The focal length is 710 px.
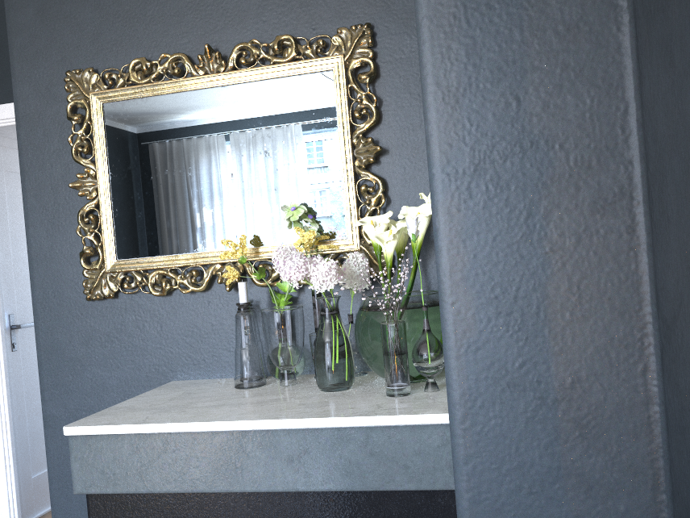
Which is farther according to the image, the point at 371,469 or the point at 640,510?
the point at 371,469

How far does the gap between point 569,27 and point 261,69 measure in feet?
4.49

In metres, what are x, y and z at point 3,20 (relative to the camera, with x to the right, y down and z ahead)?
(-1.79, -1.25, 3.76)

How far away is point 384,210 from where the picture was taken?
2193 mm

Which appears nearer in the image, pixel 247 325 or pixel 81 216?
pixel 247 325

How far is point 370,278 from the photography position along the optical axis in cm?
221

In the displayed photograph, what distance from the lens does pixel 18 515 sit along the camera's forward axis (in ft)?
12.5

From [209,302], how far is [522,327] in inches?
57.5

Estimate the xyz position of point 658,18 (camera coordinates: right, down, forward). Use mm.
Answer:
(372, -286, 855)

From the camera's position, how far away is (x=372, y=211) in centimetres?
217

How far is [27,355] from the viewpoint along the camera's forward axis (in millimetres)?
4118

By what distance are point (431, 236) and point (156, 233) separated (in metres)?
0.89

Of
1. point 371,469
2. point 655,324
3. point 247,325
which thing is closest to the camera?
point 655,324

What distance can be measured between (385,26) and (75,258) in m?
1.28

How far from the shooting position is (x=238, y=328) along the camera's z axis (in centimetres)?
209

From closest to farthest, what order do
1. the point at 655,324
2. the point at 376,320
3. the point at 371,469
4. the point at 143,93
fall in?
the point at 655,324, the point at 371,469, the point at 376,320, the point at 143,93

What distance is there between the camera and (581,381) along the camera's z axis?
1.03m

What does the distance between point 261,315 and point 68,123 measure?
991 mm

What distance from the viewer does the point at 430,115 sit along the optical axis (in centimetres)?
106

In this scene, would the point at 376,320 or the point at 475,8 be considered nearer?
the point at 475,8

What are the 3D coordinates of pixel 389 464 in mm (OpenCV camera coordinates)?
(100, 458, 1591)

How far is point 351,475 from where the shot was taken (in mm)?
1611

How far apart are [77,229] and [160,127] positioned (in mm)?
439
